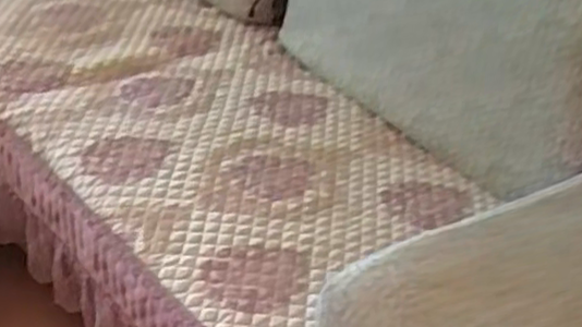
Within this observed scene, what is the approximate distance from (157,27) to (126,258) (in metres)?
0.738

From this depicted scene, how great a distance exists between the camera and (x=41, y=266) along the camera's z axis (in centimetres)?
149.0

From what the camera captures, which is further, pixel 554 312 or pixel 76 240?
pixel 76 240

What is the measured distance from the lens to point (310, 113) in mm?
1400

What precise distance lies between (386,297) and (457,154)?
1.717 ft

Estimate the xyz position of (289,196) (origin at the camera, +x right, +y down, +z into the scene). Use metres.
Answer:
(-0.003, 0.051, 1.217)

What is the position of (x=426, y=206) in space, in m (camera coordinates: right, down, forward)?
(0.208, 0.067, 1.239)

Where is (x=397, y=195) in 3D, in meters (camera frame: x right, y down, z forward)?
(0.163, 0.051, 1.240)

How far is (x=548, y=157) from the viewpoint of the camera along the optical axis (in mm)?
1186

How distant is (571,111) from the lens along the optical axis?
114.2 cm

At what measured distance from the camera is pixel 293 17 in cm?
153.0

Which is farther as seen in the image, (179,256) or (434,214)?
(434,214)

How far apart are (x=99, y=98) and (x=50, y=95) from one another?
0.087 meters

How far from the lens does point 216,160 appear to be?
1.269 meters

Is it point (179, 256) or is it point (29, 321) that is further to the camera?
point (29, 321)

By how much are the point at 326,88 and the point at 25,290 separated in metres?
0.706

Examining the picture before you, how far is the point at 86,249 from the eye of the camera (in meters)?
1.246

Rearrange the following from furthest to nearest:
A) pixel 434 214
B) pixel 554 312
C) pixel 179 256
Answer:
1. pixel 434 214
2. pixel 179 256
3. pixel 554 312

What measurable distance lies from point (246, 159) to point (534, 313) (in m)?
0.538

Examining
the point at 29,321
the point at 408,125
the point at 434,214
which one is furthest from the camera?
the point at 29,321

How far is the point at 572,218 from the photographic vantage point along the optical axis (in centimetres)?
103.0

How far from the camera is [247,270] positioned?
42.24 inches

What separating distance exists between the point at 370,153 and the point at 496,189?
212mm
